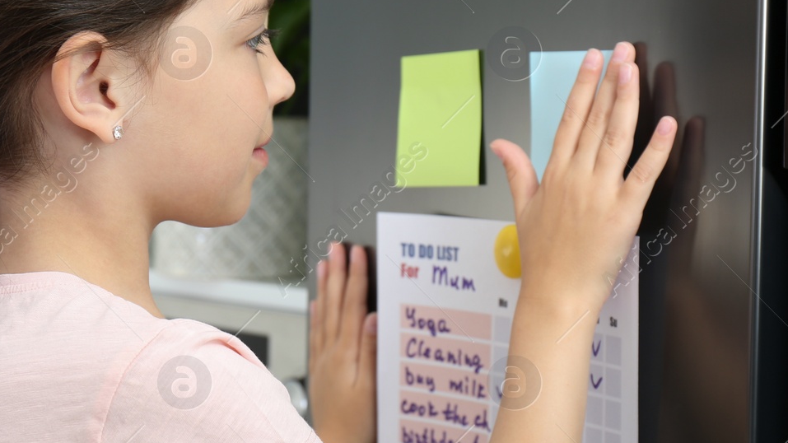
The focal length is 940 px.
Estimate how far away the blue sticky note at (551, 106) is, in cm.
64.5
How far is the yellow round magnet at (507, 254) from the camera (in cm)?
68.0
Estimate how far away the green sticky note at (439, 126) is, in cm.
72.3
